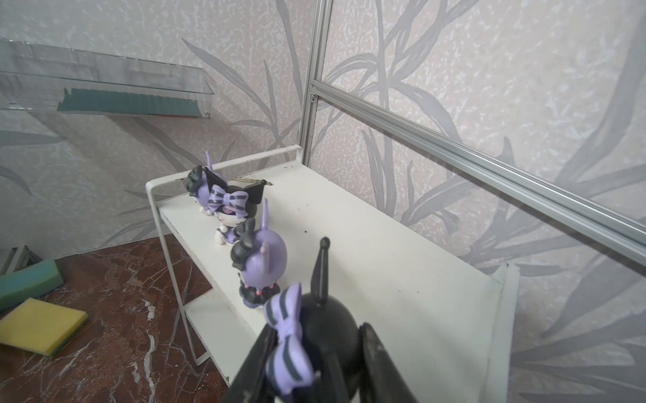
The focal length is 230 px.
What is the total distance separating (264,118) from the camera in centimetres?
68.1

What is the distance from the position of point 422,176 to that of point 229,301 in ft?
1.410

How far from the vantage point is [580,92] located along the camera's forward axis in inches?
11.37

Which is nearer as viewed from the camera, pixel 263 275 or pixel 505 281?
pixel 263 275

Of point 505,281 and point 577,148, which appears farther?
point 577,148

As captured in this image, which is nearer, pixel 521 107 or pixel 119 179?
pixel 521 107

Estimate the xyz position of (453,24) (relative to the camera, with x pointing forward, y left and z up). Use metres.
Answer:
(0.384, -0.213, 0.273)

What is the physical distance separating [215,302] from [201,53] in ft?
1.691

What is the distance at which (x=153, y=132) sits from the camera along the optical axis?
0.546 metres

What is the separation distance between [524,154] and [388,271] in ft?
0.952

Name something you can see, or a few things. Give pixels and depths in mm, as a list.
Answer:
- black-headed toy [327,335]: 76 mm

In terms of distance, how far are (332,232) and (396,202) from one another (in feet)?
1.115

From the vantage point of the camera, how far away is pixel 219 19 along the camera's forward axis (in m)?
0.508

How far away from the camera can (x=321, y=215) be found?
260 millimetres

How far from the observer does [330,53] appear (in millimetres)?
625

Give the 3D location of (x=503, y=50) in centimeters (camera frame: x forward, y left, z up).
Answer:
(34.0, -25.9, 20.5)

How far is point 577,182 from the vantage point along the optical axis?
11.88 inches

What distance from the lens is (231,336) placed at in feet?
0.987
